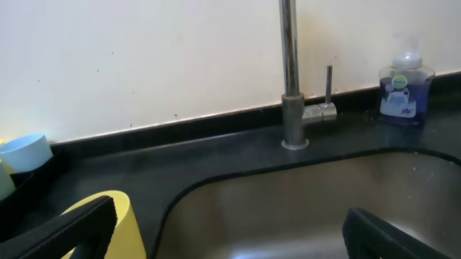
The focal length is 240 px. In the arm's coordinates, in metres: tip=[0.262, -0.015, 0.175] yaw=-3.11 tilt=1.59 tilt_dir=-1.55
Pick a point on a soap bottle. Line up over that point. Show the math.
Soap bottle: pixel (405, 91)
Going straight down, the gripper lands: below the picture
Gap right in the picture ≈ 0.279 m
Gap up in the picture ≈ 0.315 m
Picture right, in the arm's axes = (cos(yaw), sin(yaw)) = (cos(-3.11), sin(-3.11)) = (-1.000, -0.032)
Picture up, in the arm's axes = (-sin(yaw), cos(yaw)) = (0.032, -1.000)
Move = gap right × picture right + gap up × picture up = 0.279 × (-1.000, -0.032) + 0.315 × (0.032, -1.000) = (-0.269, -0.324) m
Target = tip + move = (0.262, -0.015) + (-0.269, -0.324) = (-0.007, -0.339) m
Distance to move = √((-0.269)² + (-0.324)²) = 0.421 m
Already lined up (within 0.02 m)? 0.421 ≥ 0.02, so no
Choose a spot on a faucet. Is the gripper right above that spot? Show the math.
Faucet: pixel (288, 72)
Going straight down, the gripper lands: below the picture
Gap right in the picture ≈ 0.085 m
Gap up in the picture ≈ 0.306 m
Picture right, in the arm's axes = (cos(yaw), sin(yaw)) = (cos(-3.11), sin(-3.11)) = (-1.000, -0.032)
Picture up, in the arm's axes = (-sin(yaw), cos(yaw)) = (0.032, -1.000)
Move = gap right × picture right + gap up × picture up = 0.085 × (-1.000, -0.032) + 0.306 × (0.032, -1.000) = (-0.075, -0.309) m
Target = tip + move = (0.262, -0.015) + (-0.075, -0.309) = (0.187, -0.324) m
Distance to move = √((-0.075)² + (-0.309)²) = 0.318 m
Lined up (within 0.02 m)? 0.318 ≥ 0.02, so no
